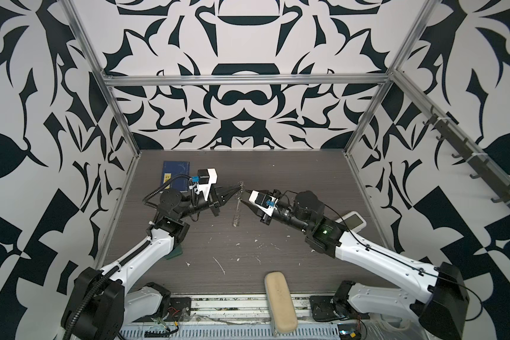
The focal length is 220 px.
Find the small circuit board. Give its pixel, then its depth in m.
(349, 335), 0.717 m
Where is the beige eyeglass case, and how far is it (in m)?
(283, 317), 0.710 m
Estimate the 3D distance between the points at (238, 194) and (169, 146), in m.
0.740
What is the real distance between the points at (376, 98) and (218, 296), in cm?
106.1
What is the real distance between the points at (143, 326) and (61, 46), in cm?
97.2
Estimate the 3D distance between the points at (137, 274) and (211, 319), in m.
0.384
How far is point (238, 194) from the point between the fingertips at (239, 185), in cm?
2.6
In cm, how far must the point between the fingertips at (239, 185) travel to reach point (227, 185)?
3.7
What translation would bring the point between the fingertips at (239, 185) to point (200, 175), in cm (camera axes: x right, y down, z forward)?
-10.3, -3.2, -9.8
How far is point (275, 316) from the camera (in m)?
0.713
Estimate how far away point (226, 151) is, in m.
1.242
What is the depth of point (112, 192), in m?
1.043
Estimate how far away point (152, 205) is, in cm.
54.9
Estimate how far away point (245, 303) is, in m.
0.774
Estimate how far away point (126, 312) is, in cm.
49.9
